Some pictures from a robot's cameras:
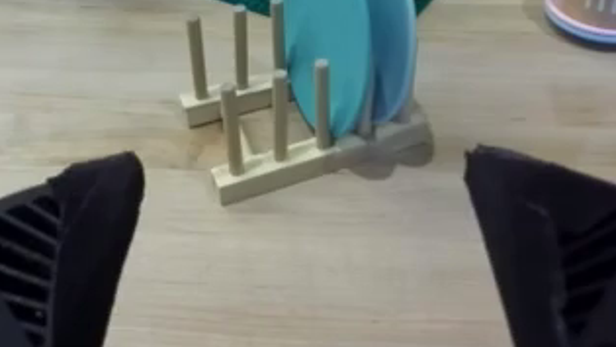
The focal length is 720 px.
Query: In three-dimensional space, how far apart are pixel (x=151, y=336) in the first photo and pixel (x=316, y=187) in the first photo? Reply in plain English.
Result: 0.119 m or so.
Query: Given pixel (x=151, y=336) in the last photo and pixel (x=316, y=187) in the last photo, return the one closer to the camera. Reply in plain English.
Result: Going with pixel (x=151, y=336) in the last photo.
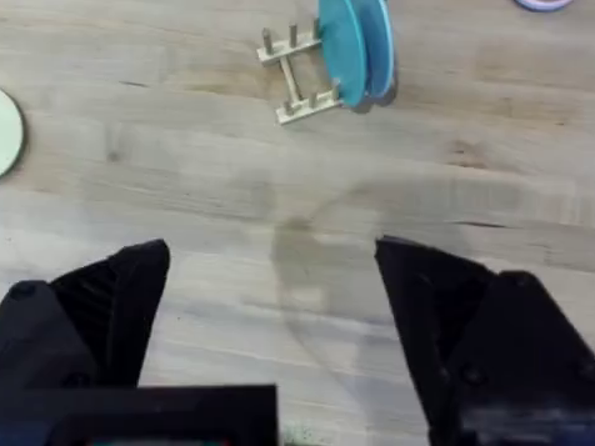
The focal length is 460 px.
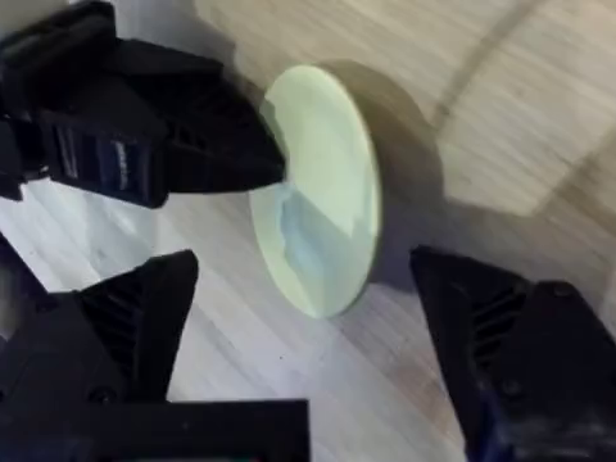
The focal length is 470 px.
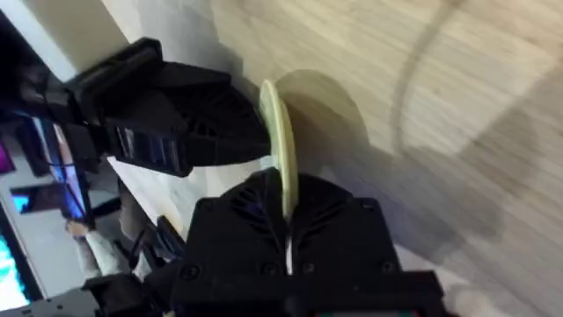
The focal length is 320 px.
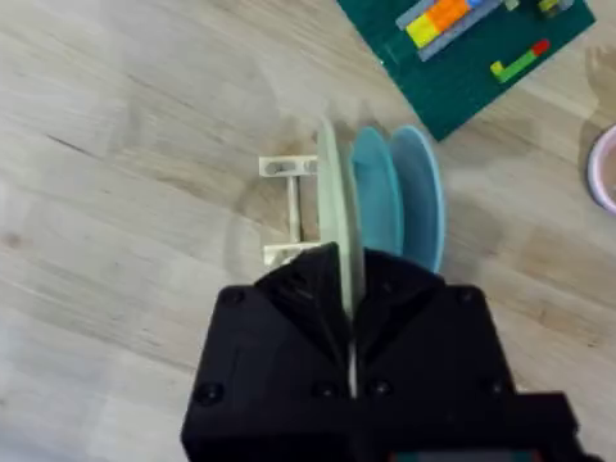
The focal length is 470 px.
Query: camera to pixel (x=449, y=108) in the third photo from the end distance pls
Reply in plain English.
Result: Pixel (x=449, y=108) in the third photo from the end sits about 0.186 m away.
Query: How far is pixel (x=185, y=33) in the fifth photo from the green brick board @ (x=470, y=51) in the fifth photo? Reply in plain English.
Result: Estimated: 0.217 m.
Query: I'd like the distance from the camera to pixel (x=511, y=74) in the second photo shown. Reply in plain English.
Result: Pixel (x=511, y=74) in the second photo shown sits about 0.487 m away.
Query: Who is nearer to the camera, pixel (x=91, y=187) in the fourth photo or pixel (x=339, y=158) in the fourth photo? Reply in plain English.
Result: Looks like pixel (x=339, y=158) in the fourth photo.
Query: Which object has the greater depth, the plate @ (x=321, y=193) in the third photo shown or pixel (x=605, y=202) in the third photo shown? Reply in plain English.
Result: The plate @ (x=321, y=193) in the third photo shown is more distant.
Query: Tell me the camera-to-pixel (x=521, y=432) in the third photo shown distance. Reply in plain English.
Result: Pixel (x=521, y=432) in the third photo shown sits about 0.141 m away.
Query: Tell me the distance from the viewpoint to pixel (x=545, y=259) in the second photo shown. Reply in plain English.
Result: Maybe 0.490 m.
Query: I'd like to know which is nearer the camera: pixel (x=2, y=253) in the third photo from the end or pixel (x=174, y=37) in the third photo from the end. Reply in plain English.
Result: It looks like pixel (x=174, y=37) in the third photo from the end is nearer.
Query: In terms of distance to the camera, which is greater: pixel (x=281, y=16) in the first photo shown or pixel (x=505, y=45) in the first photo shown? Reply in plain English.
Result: Pixel (x=505, y=45) in the first photo shown.
